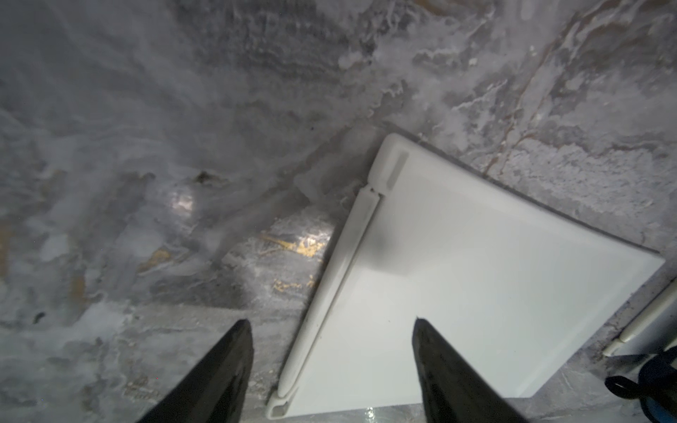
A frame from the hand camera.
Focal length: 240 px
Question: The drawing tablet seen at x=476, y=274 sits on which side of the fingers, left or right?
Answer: right

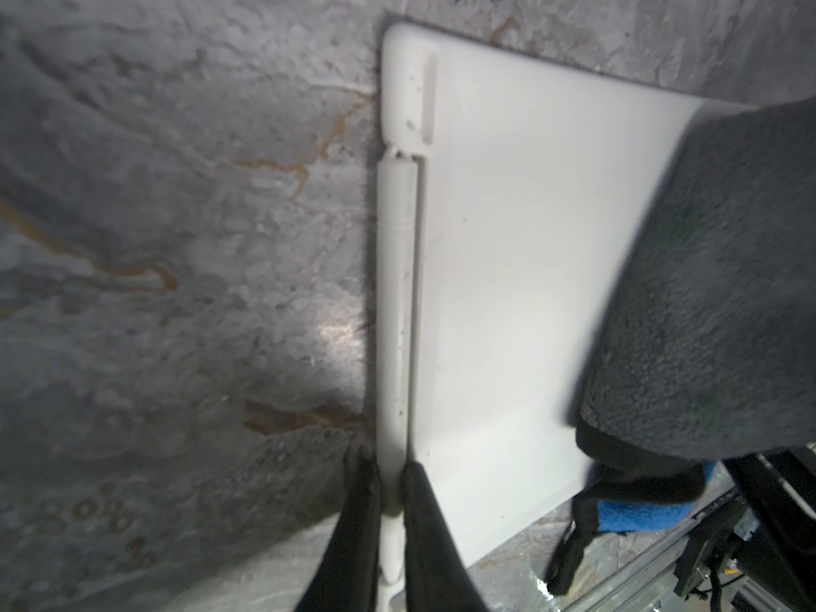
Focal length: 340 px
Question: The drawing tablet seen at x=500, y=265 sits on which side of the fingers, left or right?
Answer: right

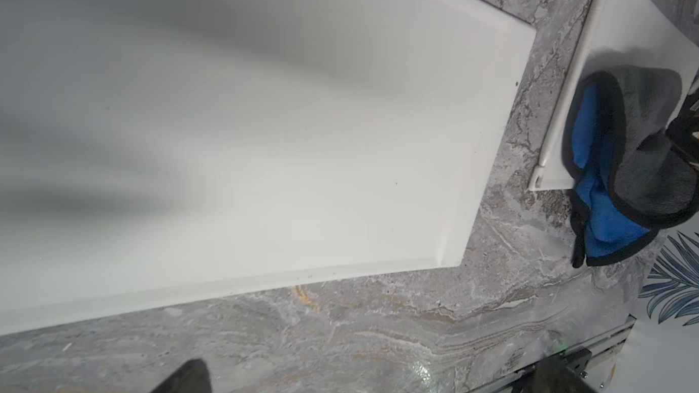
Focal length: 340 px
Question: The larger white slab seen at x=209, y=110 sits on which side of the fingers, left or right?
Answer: left

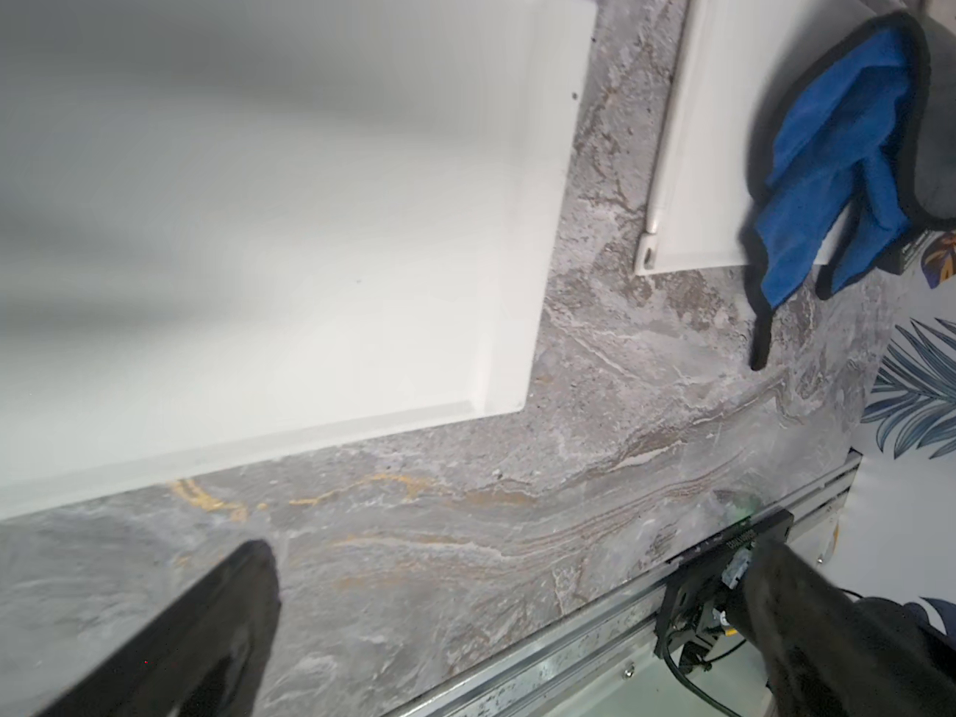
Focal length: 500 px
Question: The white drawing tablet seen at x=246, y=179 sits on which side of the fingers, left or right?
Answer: left

